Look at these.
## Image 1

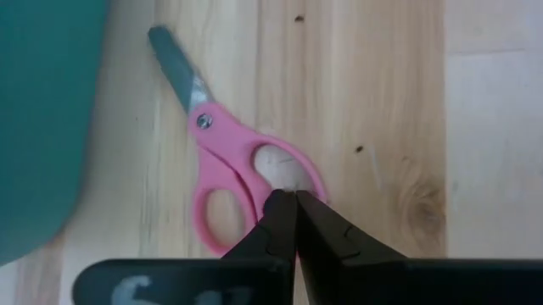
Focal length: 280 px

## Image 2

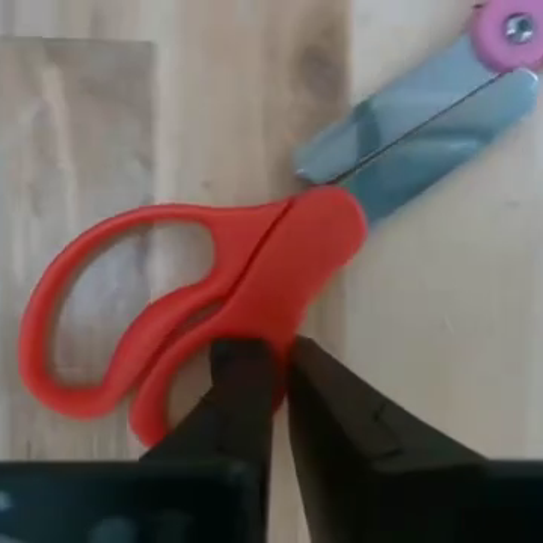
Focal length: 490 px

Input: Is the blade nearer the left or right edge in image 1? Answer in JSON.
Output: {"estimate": "left"}
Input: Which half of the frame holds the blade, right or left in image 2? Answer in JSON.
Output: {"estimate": "right"}
